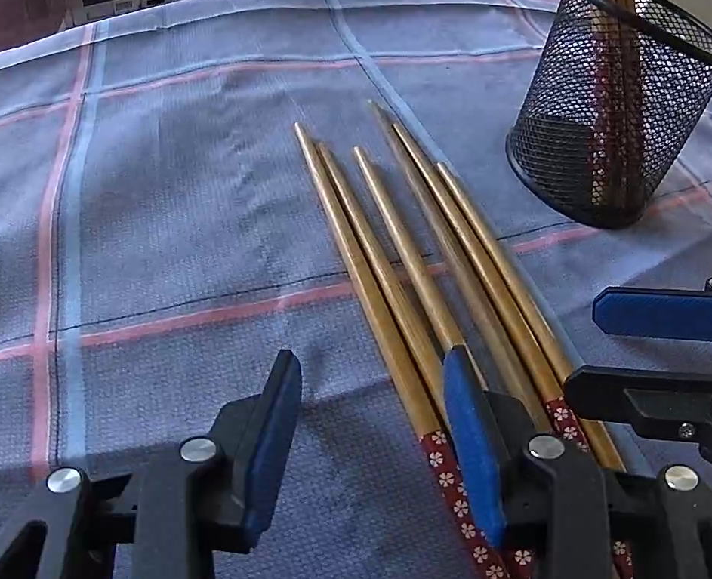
the spot at pixel column 307, row 290 → the spot at pixel column 314, row 133 length (meters): 0.086
depth at the spot at pixel column 429, row 495 (meters): 0.119
the spot at pixel column 307, row 290 depth value (meters): 0.154
